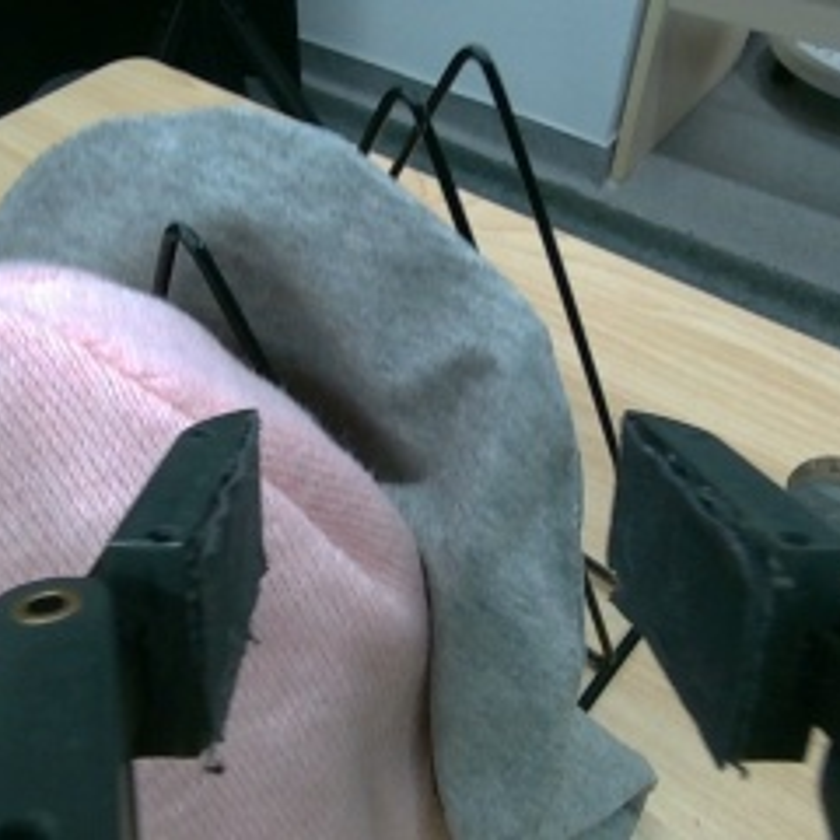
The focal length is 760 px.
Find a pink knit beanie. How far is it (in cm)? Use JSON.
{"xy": [15, 379], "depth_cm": 10.5}
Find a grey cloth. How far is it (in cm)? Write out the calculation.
Position in the image: (404, 337)
Edge pixels: (125, 120), (579, 676)
Size in the image = √((579 − 125)² + (676 − 120)²) = 718 px
True size ≈ 14.6 cm
Distance from the camera = focal length × true size ÷ size in the image = 760 × 14.6 ÷ 718 = 15.5 cm
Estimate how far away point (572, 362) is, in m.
0.356
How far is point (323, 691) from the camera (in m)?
0.129
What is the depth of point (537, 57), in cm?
134.5
